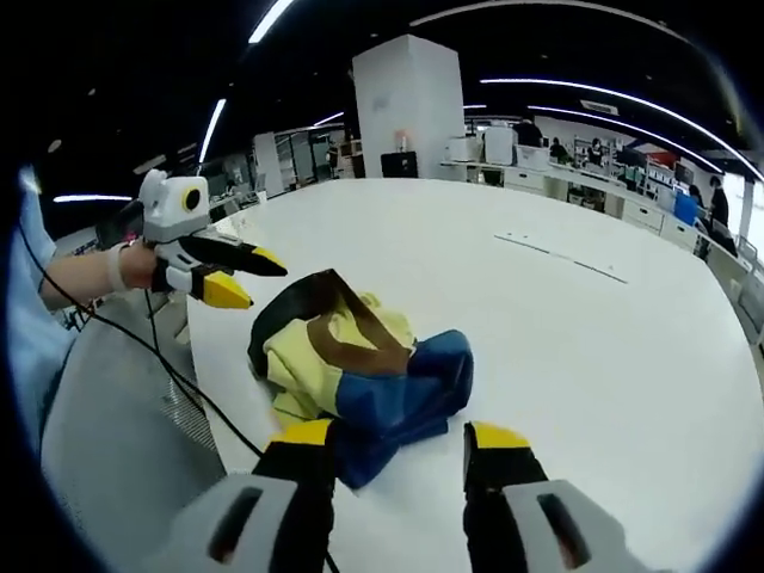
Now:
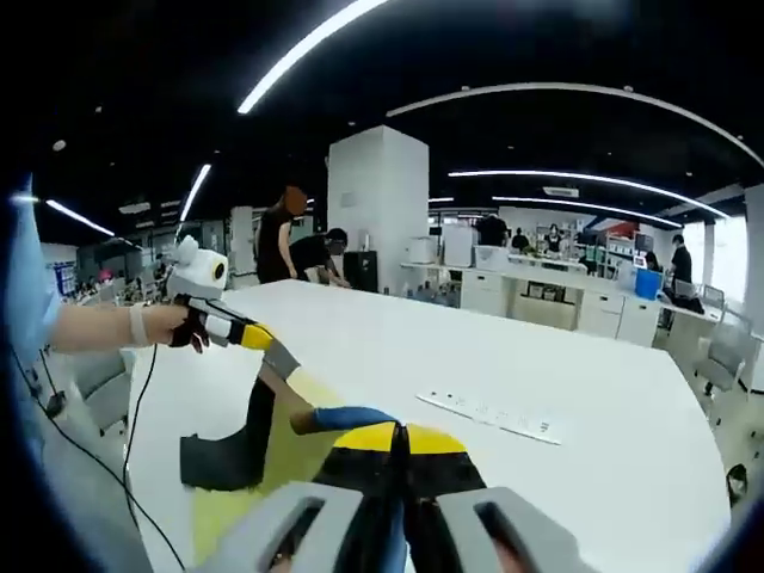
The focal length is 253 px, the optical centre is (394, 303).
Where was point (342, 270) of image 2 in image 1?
[380, 171]
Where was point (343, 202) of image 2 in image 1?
[374, 108]
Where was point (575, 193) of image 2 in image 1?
[614, 111]
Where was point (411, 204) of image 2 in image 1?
[446, 108]
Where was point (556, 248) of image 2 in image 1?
[596, 161]
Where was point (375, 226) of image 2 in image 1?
[411, 128]
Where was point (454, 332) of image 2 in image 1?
[512, 202]
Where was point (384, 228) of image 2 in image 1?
[421, 130]
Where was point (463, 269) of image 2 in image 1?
[505, 167]
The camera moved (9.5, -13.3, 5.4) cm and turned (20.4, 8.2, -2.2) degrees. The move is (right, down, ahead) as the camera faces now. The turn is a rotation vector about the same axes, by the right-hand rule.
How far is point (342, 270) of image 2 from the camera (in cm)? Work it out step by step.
Match in image 1: (380, 171)
Lens distortion: too large to triangulate
Depth by eye ≈ 287.3 cm
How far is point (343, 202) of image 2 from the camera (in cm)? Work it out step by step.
Match in image 1: (374, 108)
Lens distortion: too large to triangulate
Depth by eye ≈ 294.3 cm
